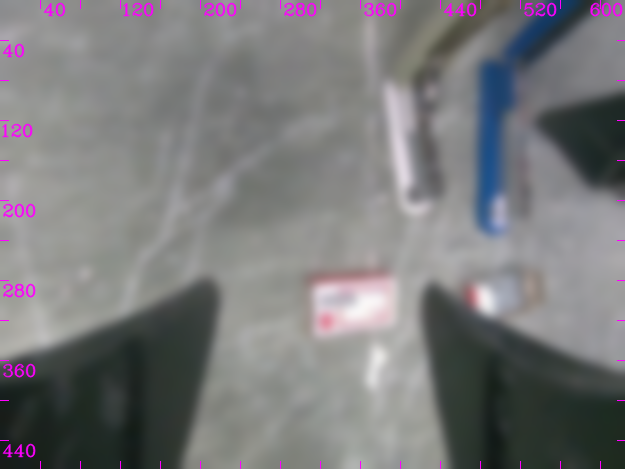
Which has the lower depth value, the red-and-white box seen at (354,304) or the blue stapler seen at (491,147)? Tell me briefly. The red-and-white box is the nearer one.
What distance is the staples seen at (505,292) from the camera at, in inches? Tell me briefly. Looks like 14.8in.
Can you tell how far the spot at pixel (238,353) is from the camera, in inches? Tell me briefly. It's about 11.1in away.
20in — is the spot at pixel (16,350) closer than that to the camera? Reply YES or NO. YES.
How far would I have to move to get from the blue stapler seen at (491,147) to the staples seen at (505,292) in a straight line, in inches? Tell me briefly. It comes to 5.2in.
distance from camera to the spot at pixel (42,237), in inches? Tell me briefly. About 9.3in.
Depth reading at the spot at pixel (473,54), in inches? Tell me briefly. It's roughly 14.2in from the lens.
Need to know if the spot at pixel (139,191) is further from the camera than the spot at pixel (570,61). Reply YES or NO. NO.
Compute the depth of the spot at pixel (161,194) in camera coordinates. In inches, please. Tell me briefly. Roughly 10.2in.
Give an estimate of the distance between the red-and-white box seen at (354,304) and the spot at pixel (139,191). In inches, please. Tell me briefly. Somewhere around 6.2in.
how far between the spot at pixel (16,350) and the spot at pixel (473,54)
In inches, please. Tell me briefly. They're about 15.4in apart.
